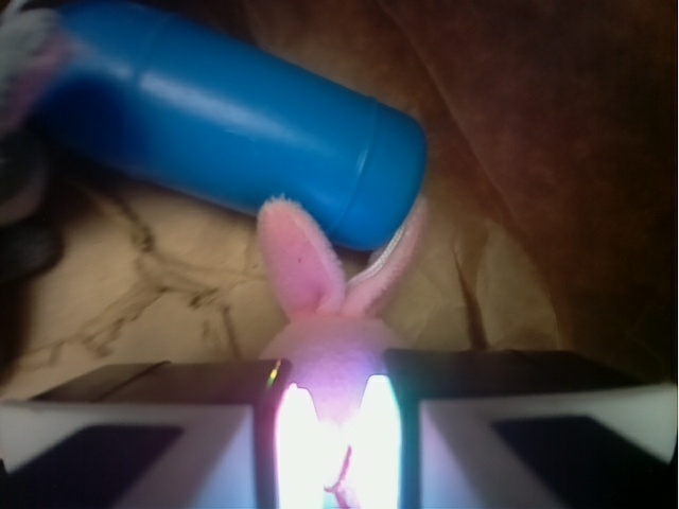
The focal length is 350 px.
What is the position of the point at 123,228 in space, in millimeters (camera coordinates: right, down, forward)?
(-50, -8, 86)

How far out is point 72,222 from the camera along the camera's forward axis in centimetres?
8.3

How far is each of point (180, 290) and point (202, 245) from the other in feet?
0.04

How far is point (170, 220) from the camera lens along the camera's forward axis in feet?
0.29

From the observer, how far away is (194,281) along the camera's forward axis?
0.09m

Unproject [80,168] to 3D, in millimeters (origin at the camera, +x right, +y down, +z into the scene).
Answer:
(-61, -23, 85)

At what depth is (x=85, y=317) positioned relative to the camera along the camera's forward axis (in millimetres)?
80

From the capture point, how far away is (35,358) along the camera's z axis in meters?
0.08

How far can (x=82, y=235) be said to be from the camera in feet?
0.27

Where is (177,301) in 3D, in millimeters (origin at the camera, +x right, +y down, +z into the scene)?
(-36, 11, 86)

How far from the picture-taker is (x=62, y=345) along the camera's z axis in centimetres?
7.8

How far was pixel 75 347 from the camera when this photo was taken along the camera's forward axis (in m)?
0.08

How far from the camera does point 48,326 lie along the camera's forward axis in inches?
3.06
